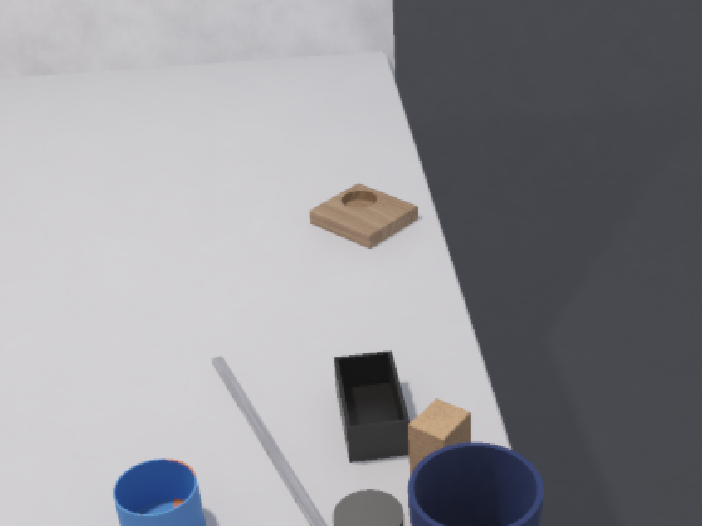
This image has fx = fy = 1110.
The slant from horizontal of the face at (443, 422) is 1 degree.
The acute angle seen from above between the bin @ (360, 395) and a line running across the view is 83 degrees.
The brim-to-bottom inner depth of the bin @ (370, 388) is 2.7cm.
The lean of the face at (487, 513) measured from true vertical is 6 degrees.
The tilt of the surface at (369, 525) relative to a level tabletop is 0 degrees.
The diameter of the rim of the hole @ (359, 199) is 3.3cm.
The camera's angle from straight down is 58 degrees.
